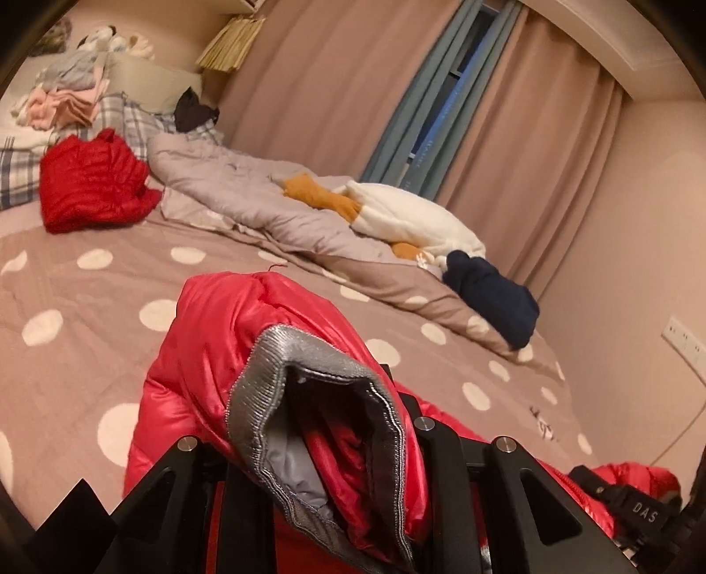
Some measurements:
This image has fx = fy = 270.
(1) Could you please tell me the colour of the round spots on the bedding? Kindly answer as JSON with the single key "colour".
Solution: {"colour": "white"}
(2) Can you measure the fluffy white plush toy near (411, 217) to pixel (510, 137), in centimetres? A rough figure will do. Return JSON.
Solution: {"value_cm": 91}
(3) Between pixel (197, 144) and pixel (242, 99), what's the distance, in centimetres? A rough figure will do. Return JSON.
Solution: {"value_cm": 66}
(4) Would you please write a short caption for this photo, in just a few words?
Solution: Gripper holding a red puffy garment
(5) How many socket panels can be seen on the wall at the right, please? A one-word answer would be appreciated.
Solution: One
